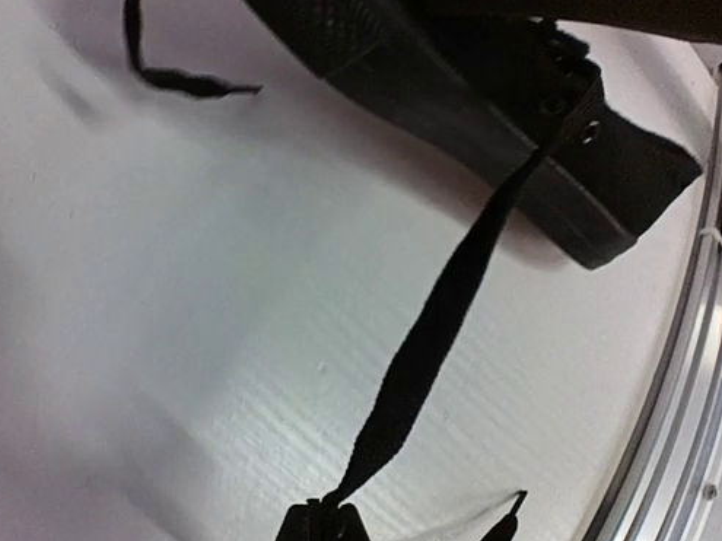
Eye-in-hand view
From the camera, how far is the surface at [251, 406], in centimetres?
Close to 15.5 centimetres.
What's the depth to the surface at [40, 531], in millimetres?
Roughly 115 millimetres.
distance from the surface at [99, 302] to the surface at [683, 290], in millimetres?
Close to 328 millimetres.
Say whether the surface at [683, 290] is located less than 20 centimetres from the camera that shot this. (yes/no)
No.
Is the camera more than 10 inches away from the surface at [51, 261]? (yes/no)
No.
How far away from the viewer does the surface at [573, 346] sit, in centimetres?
It's roughly 22.5 centimetres from the lens.
